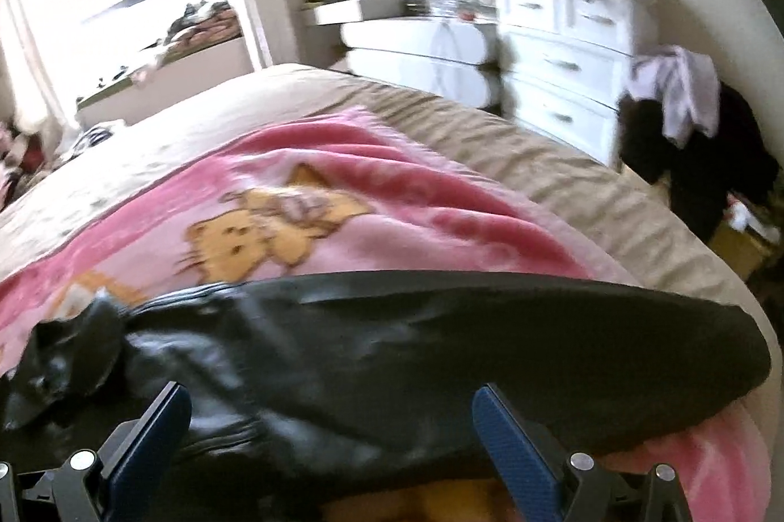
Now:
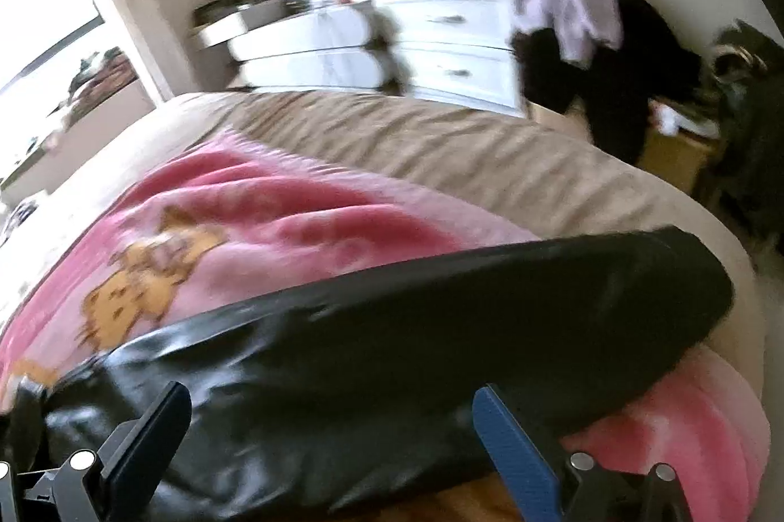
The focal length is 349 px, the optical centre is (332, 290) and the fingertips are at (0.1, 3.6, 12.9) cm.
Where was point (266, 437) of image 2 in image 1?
[439, 396]
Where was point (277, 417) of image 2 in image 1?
[449, 379]
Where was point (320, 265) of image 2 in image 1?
[473, 258]
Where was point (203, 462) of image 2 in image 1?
[372, 412]
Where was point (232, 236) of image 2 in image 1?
[378, 209]
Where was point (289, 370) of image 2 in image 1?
[458, 340]
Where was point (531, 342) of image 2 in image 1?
[642, 360]
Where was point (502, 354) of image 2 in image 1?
[624, 364]
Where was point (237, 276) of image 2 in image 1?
[391, 247]
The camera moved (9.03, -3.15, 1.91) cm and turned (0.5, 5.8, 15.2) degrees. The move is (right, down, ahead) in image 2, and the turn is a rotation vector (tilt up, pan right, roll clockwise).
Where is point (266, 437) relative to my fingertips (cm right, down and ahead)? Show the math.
In image 1: (439, 396)
Lens distortion: too large to triangulate
Estimated depth ~ 16.6 cm
Right of the camera ~ -3.4 cm
Down from the camera ~ 7.6 cm
From the fingertips = (right, down, depth) - fingertips = (-3.4, 7.6, 16.6) - (0.1, 3.6, 12.9) = (-3.5, 4.0, 3.7) cm
Between the fingers? no
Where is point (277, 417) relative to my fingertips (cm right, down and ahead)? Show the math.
In image 1: (449, 379)
Lens distortion: too large to triangulate
Estimated depth ~ 17.2 cm
Right of the camera ~ -2.8 cm
Down from the camera ~ 6.6 cm
From the fingertips = (right, down, depth) - fingertips = (-2.8, 6.6, 17.2) - (0.1, 3.6, 12.9) = (-2.9, 3.0, 4.3) cm
Between the fingers? no
